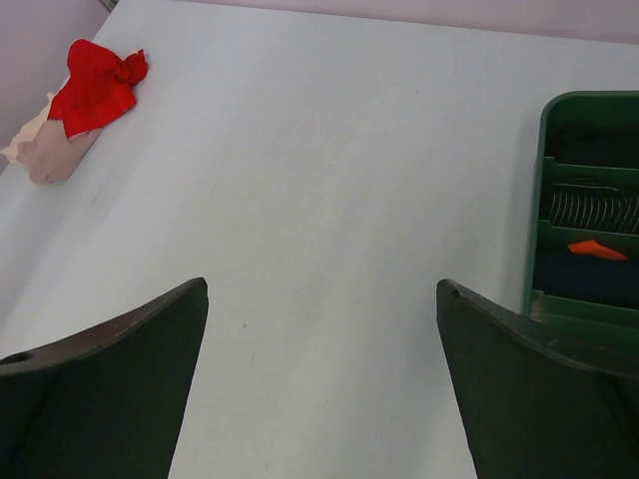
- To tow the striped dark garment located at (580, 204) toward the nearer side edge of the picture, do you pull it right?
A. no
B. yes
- B.
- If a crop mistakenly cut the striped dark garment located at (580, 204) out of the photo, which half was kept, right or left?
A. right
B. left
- B.
